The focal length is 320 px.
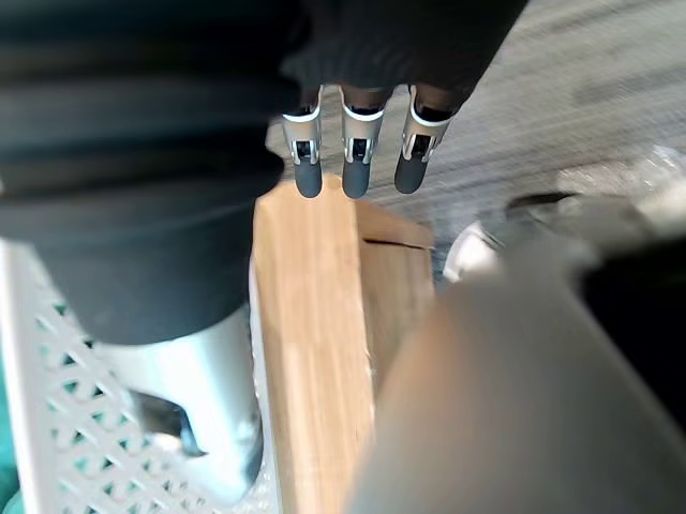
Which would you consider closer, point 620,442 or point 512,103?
point 620,442

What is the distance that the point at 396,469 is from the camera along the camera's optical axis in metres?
0.081

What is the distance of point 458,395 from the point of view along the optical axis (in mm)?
90

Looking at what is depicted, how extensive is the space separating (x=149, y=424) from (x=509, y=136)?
25.98 inches

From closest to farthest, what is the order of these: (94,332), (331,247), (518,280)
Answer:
(94,332)
(518,280)
(331,247)

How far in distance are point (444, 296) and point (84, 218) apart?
0.121 meters

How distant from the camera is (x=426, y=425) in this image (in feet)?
0.284

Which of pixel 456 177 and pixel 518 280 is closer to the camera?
pixel 518 280

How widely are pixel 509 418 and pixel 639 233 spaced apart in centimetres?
16.0

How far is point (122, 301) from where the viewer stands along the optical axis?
0.062 m

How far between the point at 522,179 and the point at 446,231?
6.05 inches

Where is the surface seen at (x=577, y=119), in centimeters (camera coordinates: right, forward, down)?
(39.9, 52.8, -24.7)

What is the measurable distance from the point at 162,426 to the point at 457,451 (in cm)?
7.1

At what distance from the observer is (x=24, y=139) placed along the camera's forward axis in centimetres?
4.3

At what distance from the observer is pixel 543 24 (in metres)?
0.523

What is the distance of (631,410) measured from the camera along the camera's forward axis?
0.072m

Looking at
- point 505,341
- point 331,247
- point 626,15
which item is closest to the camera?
point 505,341

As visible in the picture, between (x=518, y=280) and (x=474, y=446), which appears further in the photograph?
(x=518, y=280)

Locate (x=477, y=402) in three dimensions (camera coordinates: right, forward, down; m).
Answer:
(0.038, 0.086, 0.035)

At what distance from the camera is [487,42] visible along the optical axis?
6.5cm

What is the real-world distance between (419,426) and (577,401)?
38mm

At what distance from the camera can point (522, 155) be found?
56.3 cm

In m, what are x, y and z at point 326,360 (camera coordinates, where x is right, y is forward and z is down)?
(-0.005, 0.218, 0.061)
